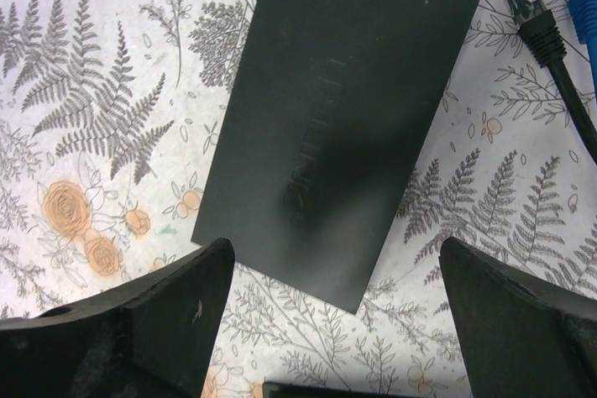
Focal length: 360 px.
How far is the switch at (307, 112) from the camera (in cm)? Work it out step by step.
Actual size ≈ 9.7 cm
Edges: (234, 84), (417, 156)
Size in pixels = √((417 − 234)² + (156 − 84)²) = 197 px
Depth = focal length × actual size ÷ size in pixels = 360 × 9.7 ÷ 197 = 17.7 cm
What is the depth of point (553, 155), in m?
0.178
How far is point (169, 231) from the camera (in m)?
0.233
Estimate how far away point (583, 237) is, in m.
0.180
